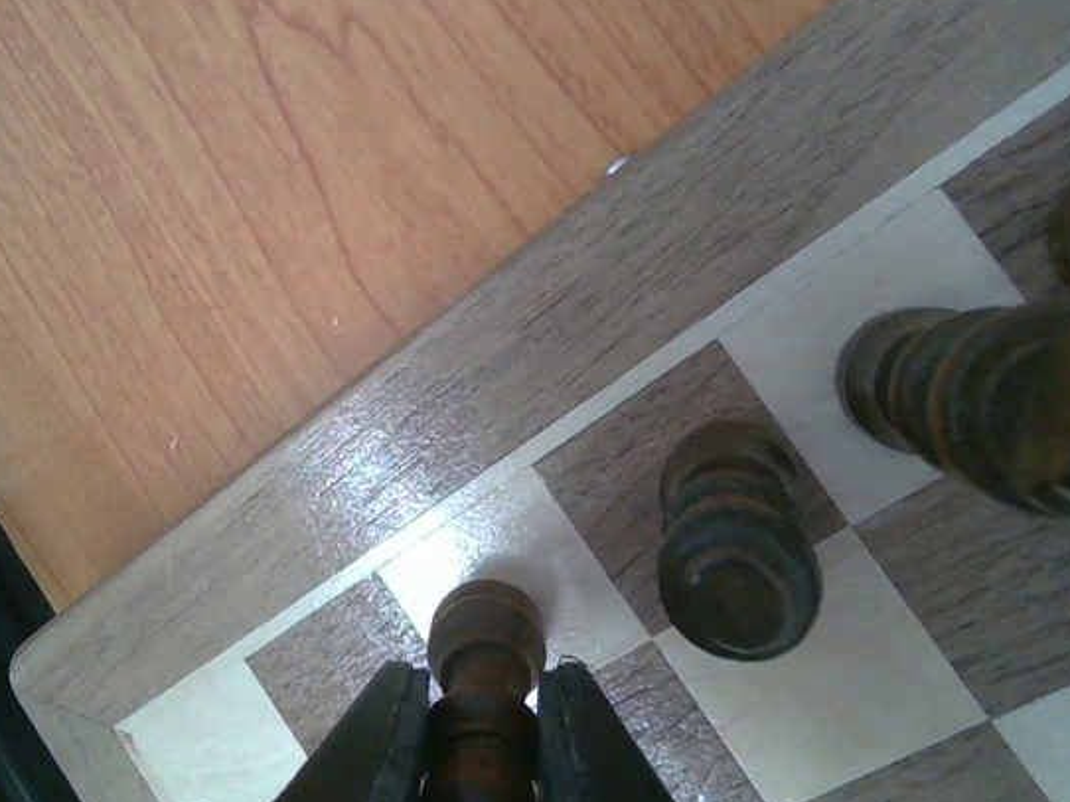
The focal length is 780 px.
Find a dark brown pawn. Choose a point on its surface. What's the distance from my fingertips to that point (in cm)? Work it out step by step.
Where the fingertips would meet: at (488, 705), depth ≈ 9.5 cm
Dark brown pawn: at (741, 579), depth ≈ 5.8 cm
Forward = object depth − fingertip depth = 5.8 − 9.5 = -3.7 cm
Right of the fingertips ≈ 1.9 cm
Down from the fingertips ≈ -2.3 cm
Straight-line distance = √(forward² + right² + down²) = √((-3.7)² + 1.9² + (-2.3)²) = 4.8 cm
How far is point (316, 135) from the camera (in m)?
0.140
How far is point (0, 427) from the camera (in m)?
0.170
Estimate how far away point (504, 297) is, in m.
0.109
